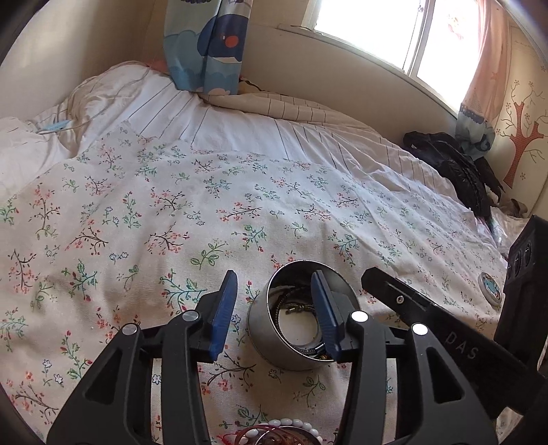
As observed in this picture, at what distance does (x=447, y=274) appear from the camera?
0.28 m

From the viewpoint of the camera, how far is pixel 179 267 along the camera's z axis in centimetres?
18.9

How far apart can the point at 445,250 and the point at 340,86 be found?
863 millimetres

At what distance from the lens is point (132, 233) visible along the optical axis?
0.23 m

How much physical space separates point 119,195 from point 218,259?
0.550 ft

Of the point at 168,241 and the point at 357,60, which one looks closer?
the point at 168,241

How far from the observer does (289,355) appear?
0.450 feet

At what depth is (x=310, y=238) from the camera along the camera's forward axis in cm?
27.5

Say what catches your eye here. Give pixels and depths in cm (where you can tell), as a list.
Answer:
- round tin (301, 321): 19.7 cm
- floral sheet (170, 204): 27.6 cm
- blue curtain (205, 45)

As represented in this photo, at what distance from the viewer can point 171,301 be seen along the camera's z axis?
0.512ft

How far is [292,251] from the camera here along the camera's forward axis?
256 millimetres

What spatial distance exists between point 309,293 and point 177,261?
0.454ft

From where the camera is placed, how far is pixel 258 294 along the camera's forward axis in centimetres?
20.8

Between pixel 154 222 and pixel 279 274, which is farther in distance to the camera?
pixel 154 222

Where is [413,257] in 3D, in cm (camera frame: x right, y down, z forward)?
(24.0, 5.8, 29.6)

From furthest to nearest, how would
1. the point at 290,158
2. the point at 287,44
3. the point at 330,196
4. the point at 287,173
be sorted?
1. the point at 287,44
2. the point at 290,158
3. the point at 287,173
4. the point at 330,196

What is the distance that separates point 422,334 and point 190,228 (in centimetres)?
23.7

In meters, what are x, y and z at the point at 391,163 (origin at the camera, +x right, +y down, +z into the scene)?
(0.432, -0.215, 0.654)
